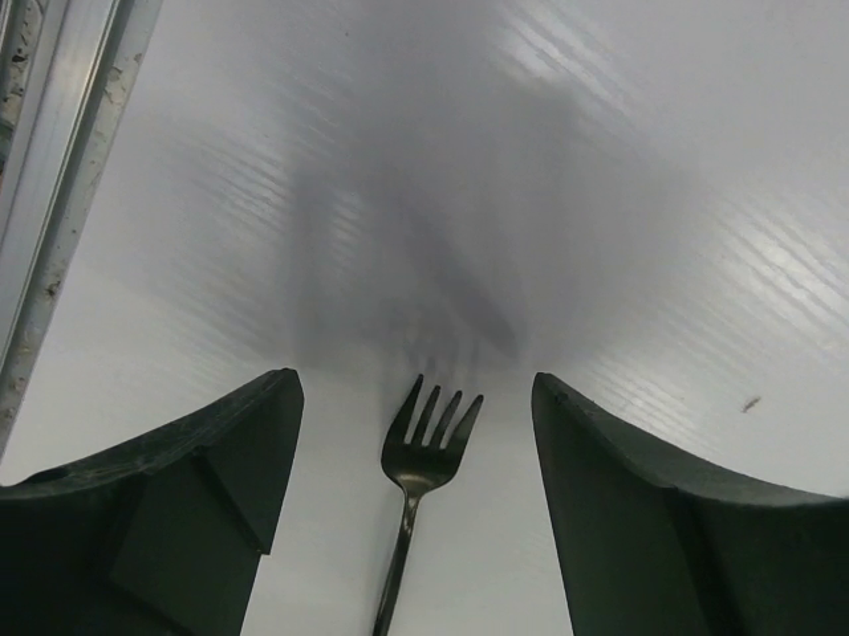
the dark metal fork observed depth:
174mm.
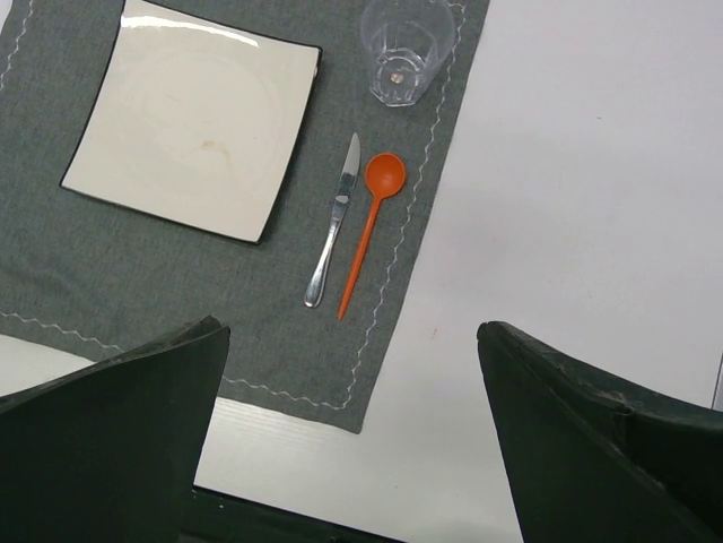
the placemat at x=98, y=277 observed depth:
455mm.
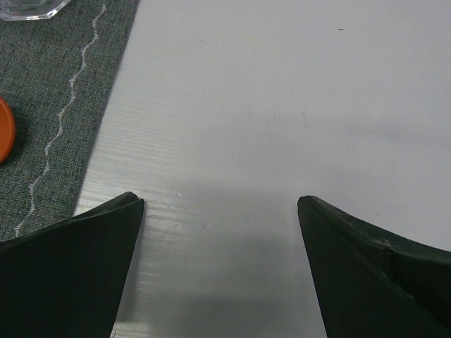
the dark grey placemat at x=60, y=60 observed depth:
169mm.
